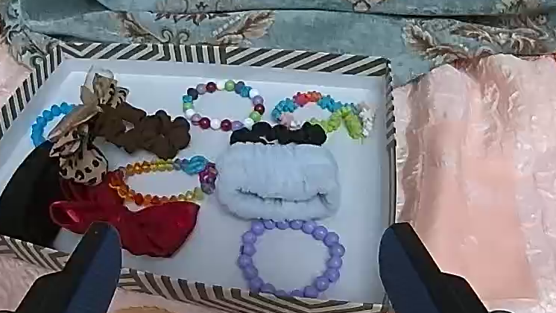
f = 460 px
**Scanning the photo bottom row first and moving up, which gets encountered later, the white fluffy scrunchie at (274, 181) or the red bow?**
the white fluffy scrunchie

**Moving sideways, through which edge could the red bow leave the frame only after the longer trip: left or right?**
right

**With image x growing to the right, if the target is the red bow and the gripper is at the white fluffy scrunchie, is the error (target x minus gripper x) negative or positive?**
negative

